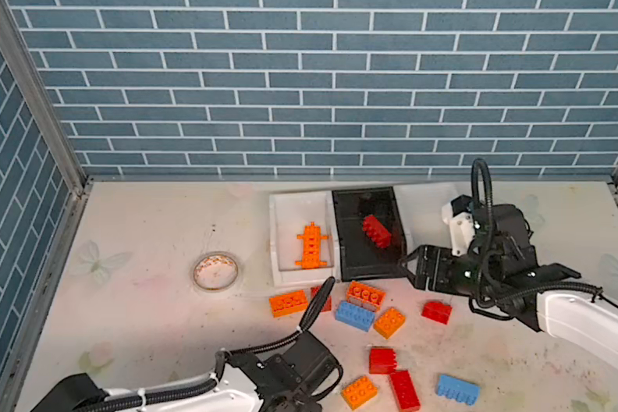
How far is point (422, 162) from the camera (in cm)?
123.9
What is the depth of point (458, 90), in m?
1.098
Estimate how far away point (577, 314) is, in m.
0.608
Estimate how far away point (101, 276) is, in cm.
107.7
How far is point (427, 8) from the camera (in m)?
0.971
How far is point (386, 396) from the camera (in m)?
0.923
